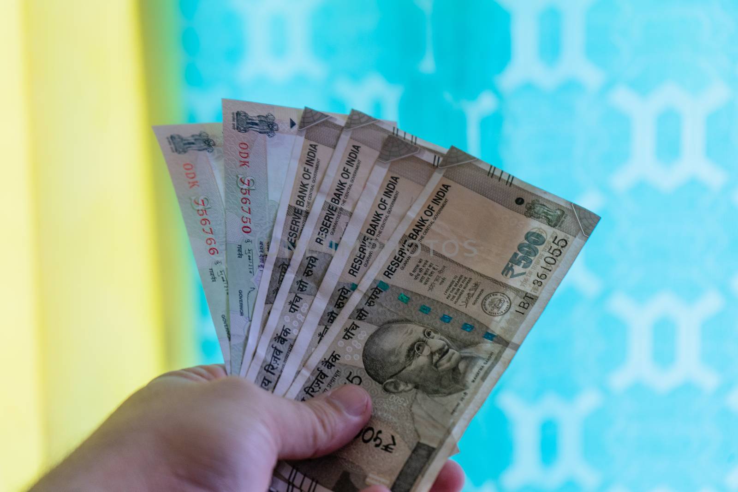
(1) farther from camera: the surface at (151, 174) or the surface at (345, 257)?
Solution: The surface at (151, 174) is the farther one.
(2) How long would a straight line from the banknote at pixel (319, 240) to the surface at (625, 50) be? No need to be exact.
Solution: Just about 190mm.
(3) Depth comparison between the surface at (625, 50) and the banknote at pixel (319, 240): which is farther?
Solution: the surface at (625, 50)
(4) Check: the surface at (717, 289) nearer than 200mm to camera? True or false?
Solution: False
